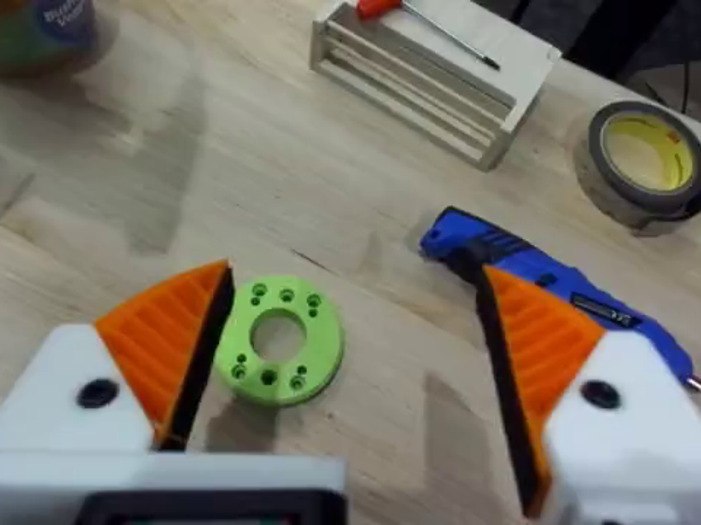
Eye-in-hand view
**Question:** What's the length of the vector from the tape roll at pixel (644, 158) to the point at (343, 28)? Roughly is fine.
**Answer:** It comes to 0.29 meters.

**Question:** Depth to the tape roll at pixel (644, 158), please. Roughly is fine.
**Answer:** The tape roll at pixel (644, 158) sits about 0.48 meters away.

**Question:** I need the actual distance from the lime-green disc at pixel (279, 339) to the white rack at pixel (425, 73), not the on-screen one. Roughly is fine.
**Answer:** Roughly 0.25 meters in a straight line.

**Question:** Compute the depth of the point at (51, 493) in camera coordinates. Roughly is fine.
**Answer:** Looks like 0.11 meters.

